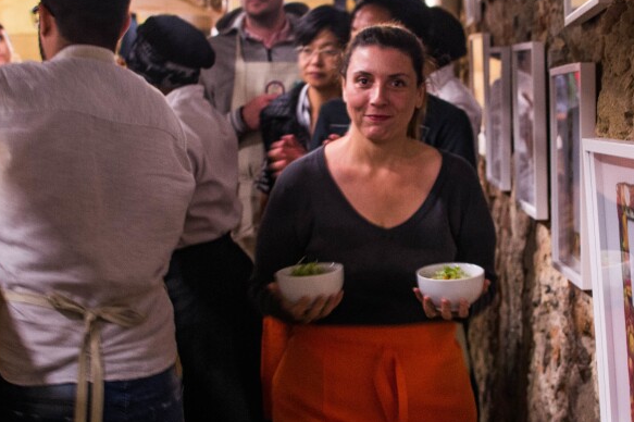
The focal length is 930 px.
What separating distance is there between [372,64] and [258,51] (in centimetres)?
197

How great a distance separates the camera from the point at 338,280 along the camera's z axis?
2255 millimetres

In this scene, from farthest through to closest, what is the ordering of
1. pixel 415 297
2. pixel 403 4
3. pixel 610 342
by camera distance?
pixel 403 4, pixel 415 297, pixel 610 342

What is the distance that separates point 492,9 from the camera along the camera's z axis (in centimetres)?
391

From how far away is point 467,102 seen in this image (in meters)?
3.57

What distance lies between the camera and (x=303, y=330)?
2468 mm

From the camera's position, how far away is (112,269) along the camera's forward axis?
189 cm

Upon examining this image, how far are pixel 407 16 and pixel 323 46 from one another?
1.22ft

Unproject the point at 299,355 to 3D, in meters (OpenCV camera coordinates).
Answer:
(-0.05, 0.39, 2.49)

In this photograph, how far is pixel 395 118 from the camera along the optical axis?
2.38 metres

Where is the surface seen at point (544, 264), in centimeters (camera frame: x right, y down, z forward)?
(71, 17, 287)

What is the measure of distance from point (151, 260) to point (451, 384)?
0.92m

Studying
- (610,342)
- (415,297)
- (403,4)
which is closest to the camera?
(610,342)

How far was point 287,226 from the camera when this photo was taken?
2441 millimetres

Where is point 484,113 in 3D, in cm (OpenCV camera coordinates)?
(74, -43, 407)

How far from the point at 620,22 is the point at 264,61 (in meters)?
2.59

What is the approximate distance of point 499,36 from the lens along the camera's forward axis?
3663mm

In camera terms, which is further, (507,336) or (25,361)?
(507,336)

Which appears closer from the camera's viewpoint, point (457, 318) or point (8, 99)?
point (8, 99)

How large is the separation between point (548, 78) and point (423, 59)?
1.29ft

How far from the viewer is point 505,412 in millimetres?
3549

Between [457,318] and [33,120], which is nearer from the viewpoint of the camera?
[33,120]

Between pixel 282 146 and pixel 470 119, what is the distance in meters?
0.74
